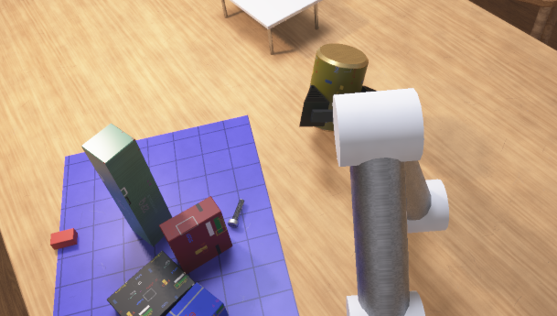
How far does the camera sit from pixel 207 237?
63.7 cm

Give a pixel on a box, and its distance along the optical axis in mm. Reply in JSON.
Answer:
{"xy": [197, 234], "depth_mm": 621}

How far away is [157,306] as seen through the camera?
2.008ft

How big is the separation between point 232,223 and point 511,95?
49.6cm

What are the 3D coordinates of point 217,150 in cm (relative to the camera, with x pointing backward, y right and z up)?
(-79.3, -9.6, 1.2)

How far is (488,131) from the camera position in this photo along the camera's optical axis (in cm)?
76.6

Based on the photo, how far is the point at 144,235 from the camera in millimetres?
681

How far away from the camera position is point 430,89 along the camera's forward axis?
2.734 ft

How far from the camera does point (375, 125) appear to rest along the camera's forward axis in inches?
13.42

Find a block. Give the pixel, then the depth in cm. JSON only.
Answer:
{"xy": [64, 238], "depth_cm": 70.1}

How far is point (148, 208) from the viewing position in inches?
25.52

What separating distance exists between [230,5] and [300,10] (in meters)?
0.220

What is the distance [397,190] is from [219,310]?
0.323 metres

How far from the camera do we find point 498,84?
2.708ft

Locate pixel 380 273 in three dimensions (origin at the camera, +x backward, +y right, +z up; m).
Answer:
(-0.379, 0.076, -0.086)

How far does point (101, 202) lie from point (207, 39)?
1.272ft
